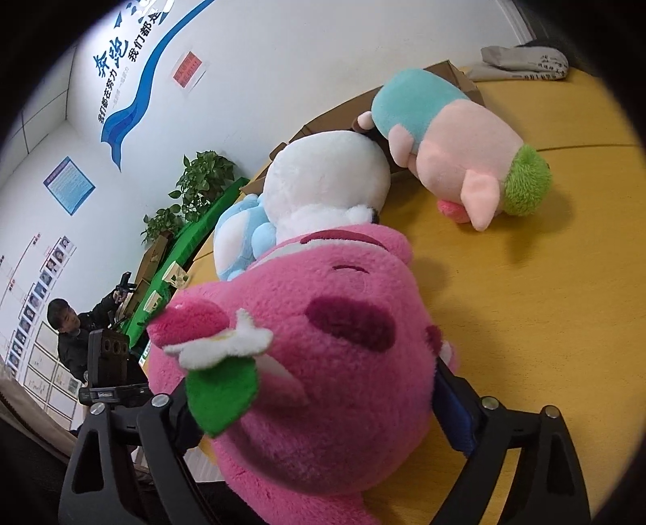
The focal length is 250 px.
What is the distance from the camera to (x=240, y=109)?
1025mm

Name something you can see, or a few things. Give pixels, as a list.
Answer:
- open cardboard box (448, 77)
- seated person (77, 335)

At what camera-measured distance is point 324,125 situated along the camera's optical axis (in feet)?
1.94

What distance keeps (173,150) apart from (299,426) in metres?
1.92

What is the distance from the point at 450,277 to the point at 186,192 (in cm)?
154.1

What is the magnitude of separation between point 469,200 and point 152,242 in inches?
103.27

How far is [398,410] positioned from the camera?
0.08 m

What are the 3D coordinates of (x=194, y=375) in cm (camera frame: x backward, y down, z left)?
(-5.9, 2.7, 3.6)

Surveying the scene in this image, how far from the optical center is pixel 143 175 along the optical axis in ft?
5.38

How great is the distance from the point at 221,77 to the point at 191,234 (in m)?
0.89

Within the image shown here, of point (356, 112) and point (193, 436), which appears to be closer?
point (193, 436)

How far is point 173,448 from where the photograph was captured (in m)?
0.05

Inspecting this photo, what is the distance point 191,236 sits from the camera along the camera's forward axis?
1198 millimetres

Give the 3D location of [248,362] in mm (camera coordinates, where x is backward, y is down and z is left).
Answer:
(-59, 21, 19)

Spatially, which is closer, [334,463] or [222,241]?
[334,463]

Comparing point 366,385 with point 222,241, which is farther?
point 222,241

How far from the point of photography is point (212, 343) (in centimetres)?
6.1

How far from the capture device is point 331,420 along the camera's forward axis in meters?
0.07
